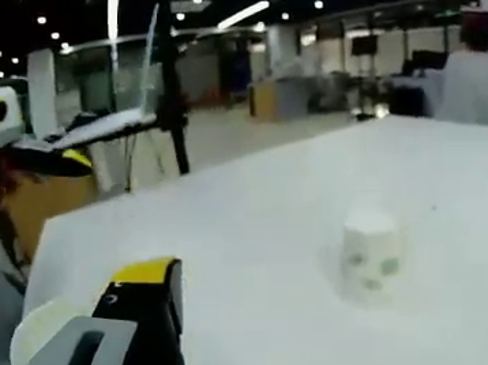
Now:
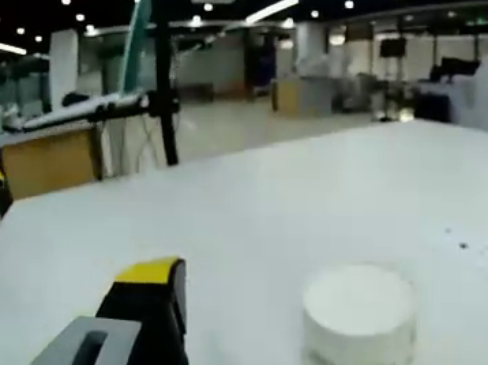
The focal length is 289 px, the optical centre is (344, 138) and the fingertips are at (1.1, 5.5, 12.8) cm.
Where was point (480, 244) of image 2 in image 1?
[460, 231]
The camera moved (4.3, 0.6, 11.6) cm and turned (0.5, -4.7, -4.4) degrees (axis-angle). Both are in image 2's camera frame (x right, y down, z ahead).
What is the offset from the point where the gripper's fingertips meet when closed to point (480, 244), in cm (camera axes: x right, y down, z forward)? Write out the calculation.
Same point in image 1: (460, 231)
Lens distortion: too large to triangulate
Estimated depth ≈ 27.4 cm
Right of the camera ≈ 14.7 cm
Down from the camera ≈ 11.6 cm
From the fingertips = (right, down, depth) − fingertips = (14.7, 11.6, 27.4) − (1.1, 5.5, 12.8) = (13.6, 6.1, 14.6) cm
Between the fingers? no
